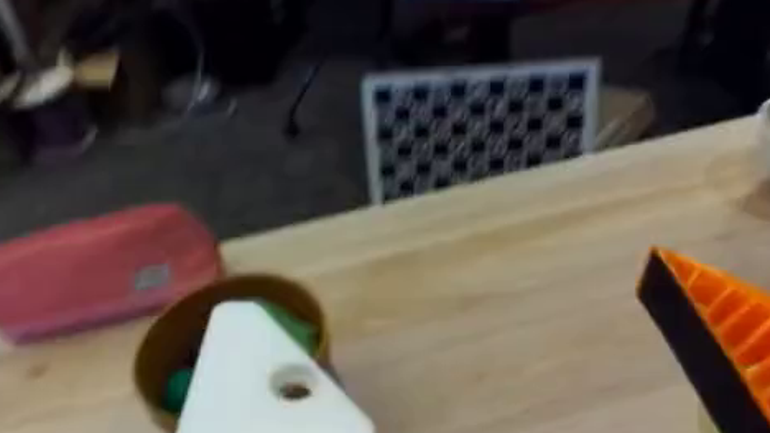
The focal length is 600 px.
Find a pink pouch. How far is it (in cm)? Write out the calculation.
Location: (92, 272)
Endpoints: (80, 221), (104, 322)
Apparent size = √((104 - 80)² + (322 - 221)²) = 104 px
Real size ≈ 10.6 cm
Depth = focal length × real size / apparent size = 600 × 10.6 / 104 = 61.2 cm
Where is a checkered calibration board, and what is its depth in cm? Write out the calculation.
Location: (464, 124)
Endpoints: (366, 139), (594, 118)
Apparent size = √((594 - 366)² + (139 - 118)²) = 229 px
Real size ≈ 62.2 cm
Depth = focal length × real size / apparent size = 600 × 62.2 / 229 = 163.0 cm
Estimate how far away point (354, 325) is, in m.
0.56
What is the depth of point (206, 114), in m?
3.07
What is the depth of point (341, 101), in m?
2.97
